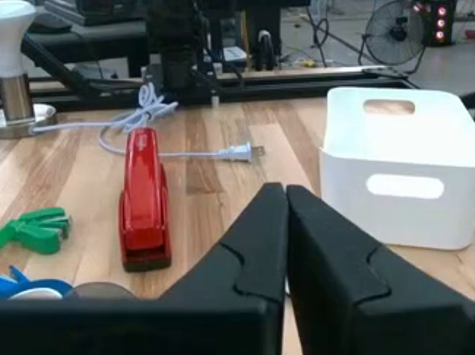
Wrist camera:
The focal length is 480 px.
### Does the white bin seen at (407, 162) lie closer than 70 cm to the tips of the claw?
yes

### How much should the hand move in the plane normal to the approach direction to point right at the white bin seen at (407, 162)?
right: 11.9 cm, down: 10.4 cm

